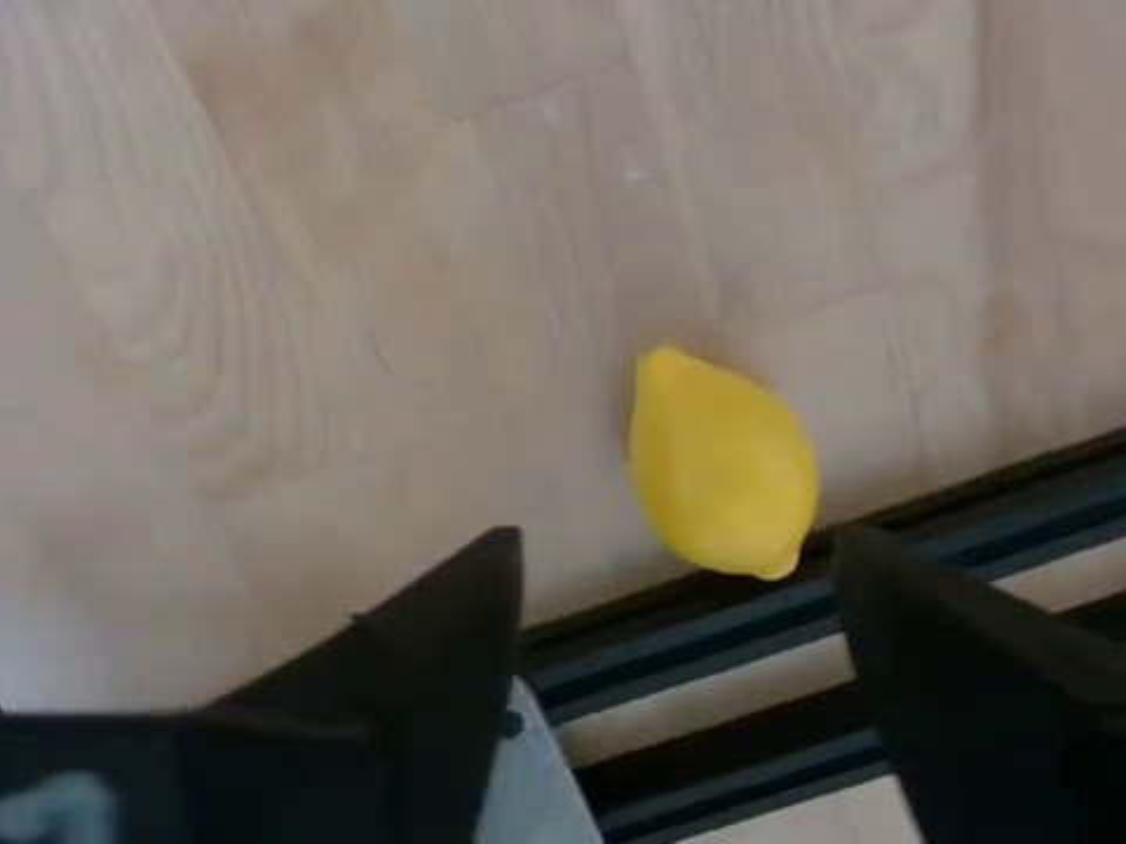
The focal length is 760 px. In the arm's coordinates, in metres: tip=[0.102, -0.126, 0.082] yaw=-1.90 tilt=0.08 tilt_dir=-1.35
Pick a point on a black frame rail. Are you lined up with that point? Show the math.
Black frame rail: at (977, 552)
Going straight down, the gripper lands at: (629, 408)
Error right in the picture ≈ 0.094 m
Error up in the picture ≈ -0.042 m
Picture right, in the arm's axes = (cos(yaw), sin(yaw)) = (cos(-1.90), sin(-1.90)) = (-0.323, -0.946)
Picture up, in the arm's axes = (-sin(yaw), cos(yaw)) = (0.946, -0.323)
Move = error right × picture right + error up × picture up = 0.094 × (-0.323, -0.946) + (-0.042) × (0.946, -0.323) = (-0.070, -0.075) m
Goal = tip + move = (0.102, -0.126) + (-0.070, -0.075) = (0.032, -0.201) m
Length of the move = √((-0.070)² + (-0.075)²) = 0.103 m
Lined up (within 0.02 m)? 0.103 ≥ 0.02, so no
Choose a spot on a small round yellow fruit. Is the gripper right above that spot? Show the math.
Small round yellow fruit: at (723, 460)
Going straight down, the gripper lands at: (629, 408)
Error right in the picture ≈ 0.019 m
Error up in the picture ≈ -0.007 m
Picture right, in the arm's axes = (cos(yaw), sin(yaw)) = (cos(-1.90), sin(-1.90)) = (-0.323, -0.946)
Picture up, in the arm's axes = (-sin(yaw), cos(yaw)) = (0.946, -0.323)
Move = error right × picture right + error up × picture up = 0.019 × (-0.323, -0.946) + (-0.007) × (0.946, -0.323) = (-0.013, -0.016) m
Goal = tip + move = (0.102, -0.126) + (-0.013, -0.016) = (0.089, -0.142) m
Length of the move = √((-0.013)² + (-0.016)²) = 0.021 m
Lined up (within 0.02 m)? 0.021 ≥ 0.02, so no
